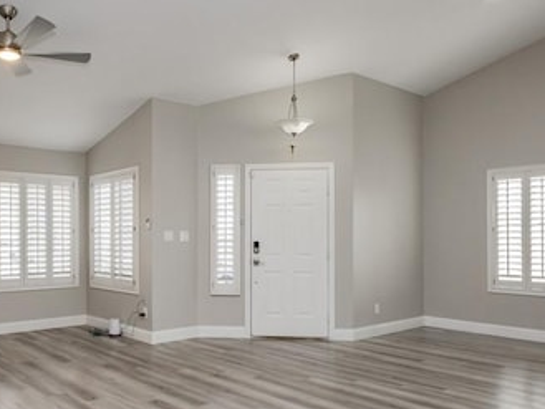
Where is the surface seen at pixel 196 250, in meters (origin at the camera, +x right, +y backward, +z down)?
(-1.00, -6.21, 0.60)

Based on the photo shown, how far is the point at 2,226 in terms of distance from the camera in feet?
20.0

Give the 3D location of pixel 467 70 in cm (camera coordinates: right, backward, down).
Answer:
(247, -714, -172)

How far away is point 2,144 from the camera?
20.3ft

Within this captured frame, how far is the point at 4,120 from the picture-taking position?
5572mm

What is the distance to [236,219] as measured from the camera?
247 inches

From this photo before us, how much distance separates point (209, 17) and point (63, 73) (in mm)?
1674

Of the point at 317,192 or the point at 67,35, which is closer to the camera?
the point at 67,35

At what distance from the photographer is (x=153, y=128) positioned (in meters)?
5.89

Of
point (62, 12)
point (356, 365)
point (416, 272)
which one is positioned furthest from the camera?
point (416, 272)

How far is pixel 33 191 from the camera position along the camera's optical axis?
6.46 m

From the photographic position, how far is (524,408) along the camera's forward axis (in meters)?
3.89

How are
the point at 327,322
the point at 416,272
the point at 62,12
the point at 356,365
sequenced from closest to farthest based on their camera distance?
1. the point at 62,12
2. the point at 356,365
3. the point at 327,322
4. the point at 416,272

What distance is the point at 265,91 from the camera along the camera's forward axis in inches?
251

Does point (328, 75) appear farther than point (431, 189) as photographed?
No

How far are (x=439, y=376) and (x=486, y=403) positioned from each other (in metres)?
0.73

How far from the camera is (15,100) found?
519 centimetres

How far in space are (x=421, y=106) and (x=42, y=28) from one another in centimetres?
572

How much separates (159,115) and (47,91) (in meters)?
1.36

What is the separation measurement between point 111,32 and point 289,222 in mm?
3101

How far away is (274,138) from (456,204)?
8.98ft

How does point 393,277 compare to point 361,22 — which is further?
point 393,277

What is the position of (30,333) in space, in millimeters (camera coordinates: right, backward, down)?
(-3272, -6056, 1746)
